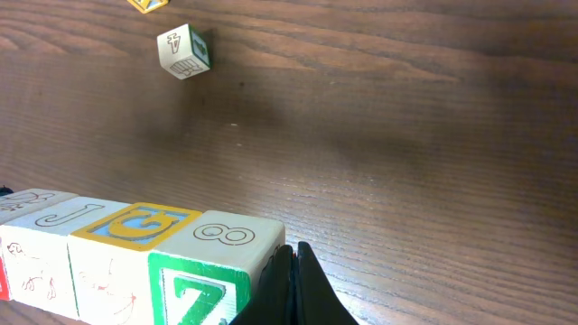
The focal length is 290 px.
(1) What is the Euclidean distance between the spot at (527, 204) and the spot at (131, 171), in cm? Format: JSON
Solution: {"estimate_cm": 30.1}
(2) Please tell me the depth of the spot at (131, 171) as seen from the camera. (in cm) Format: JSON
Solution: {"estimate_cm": 26.2}
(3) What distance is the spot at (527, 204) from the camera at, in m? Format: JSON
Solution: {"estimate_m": 0.180}
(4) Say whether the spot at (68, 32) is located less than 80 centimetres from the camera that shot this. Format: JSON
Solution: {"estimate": true}
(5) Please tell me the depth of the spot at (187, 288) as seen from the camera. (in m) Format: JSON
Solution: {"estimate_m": 0.081}
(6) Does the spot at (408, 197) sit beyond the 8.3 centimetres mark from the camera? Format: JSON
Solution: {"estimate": true}
